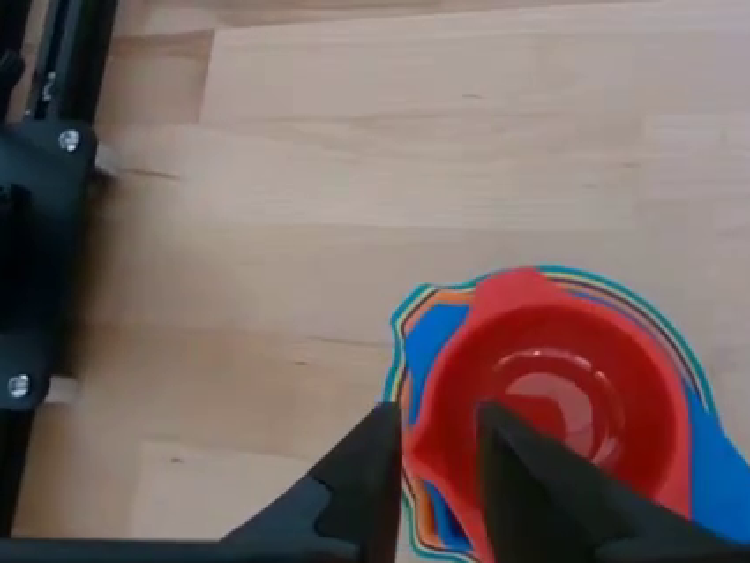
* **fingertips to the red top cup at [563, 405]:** 45 millimetres
